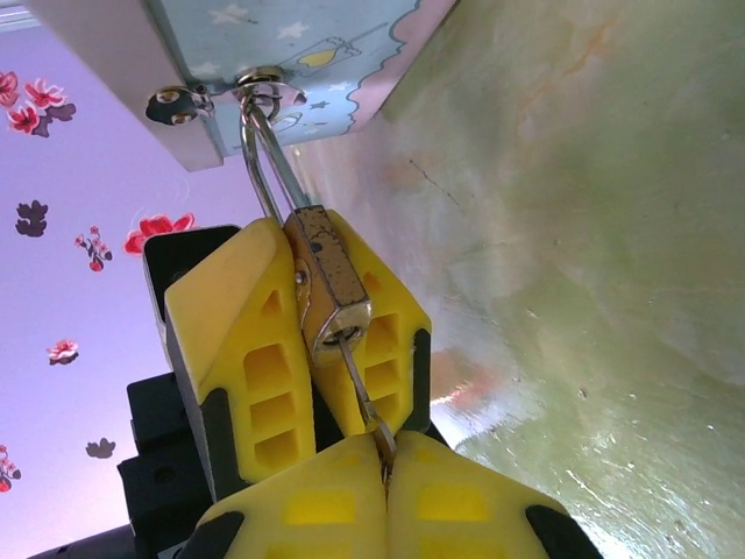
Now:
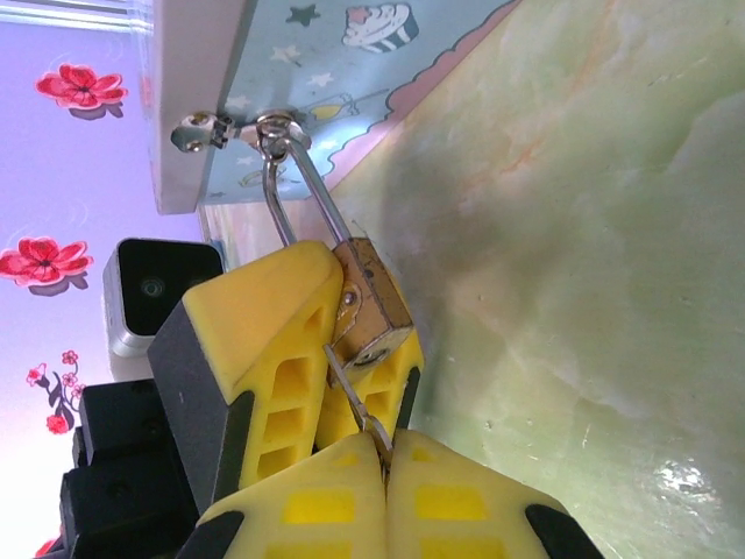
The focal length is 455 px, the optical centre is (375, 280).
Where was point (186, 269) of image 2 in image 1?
hidden
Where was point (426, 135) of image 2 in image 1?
[469, 42]
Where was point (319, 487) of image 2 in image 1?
moved
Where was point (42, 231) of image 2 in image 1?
[156, 209]
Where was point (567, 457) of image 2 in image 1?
[686, 442]
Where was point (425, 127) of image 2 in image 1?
[466, 31]
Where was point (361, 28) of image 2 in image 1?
out of view
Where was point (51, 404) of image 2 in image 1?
hidden
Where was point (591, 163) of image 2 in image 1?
[698, 32]
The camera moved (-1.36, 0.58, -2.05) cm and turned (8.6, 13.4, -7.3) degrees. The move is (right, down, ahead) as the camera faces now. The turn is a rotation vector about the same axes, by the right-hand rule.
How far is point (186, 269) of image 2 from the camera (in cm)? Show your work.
In image 1: hidden, so can't triangulate
Depth ≈ 18.4 cm
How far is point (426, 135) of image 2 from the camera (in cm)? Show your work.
In image 1: (469, 42)
Lens distortion: small
With the camera's turn undone = (469, 42) rotated by (-8.6, -13.4, 7.3) degrees = (382, 134)
Parallax in x = 382 - 426 = -44 px
Pixels from centre = 382 - 375 = 7 px
Depth = (focal length * move right - pixels from centre * move ahead) / parallax = (455 * (-1.36) - 7 * (-2.05)) / (-44) = (-618.8 - (-14.35)) / (-44) = -604.45 / (-44) = 13.7 cm
